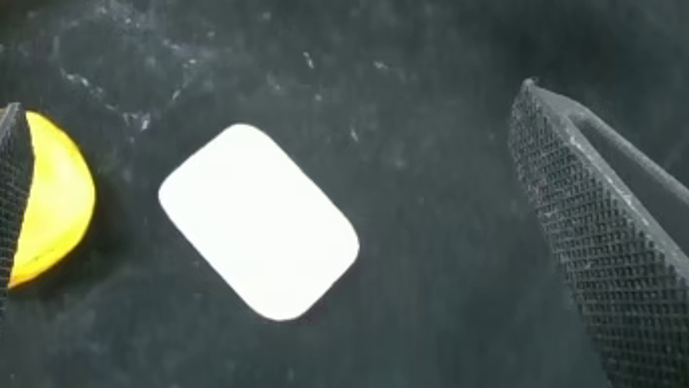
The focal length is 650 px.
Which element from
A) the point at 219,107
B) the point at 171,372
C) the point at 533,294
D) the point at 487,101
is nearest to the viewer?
the point at 171,372

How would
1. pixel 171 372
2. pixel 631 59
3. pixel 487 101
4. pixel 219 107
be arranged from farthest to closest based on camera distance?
pixel 631 59 > pixel 487 101 > pixel 219 107 > pixel 171 372

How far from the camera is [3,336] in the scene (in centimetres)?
25.2

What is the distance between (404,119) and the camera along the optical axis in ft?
1.214

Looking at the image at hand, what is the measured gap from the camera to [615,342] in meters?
0.103

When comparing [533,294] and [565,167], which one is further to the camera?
[533,294]

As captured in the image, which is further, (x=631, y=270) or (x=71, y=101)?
(x=71, y=101)

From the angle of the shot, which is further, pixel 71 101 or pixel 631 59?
pixel 631 59

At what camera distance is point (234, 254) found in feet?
0.958

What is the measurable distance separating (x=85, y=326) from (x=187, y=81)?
0.133 m

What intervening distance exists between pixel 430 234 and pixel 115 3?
0.206m

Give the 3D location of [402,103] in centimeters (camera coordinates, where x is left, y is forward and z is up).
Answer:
(-3.1, 37.4, 5.1)

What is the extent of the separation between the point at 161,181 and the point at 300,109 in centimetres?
8.7

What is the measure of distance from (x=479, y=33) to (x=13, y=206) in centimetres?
35.6

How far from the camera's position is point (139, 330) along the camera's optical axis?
0.276 metres

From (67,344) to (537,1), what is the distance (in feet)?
1.173

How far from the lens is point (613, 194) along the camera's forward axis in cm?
10.0

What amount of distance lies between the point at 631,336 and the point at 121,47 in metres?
0.283

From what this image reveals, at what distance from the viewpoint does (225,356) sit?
28.8cm

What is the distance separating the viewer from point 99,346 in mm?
267

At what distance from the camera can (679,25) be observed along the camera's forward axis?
489 mm

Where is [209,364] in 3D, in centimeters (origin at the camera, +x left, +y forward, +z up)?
(5.9, 28.4, -7.4)

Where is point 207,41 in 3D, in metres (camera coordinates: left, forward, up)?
(0.074, 0.340, 0.082)
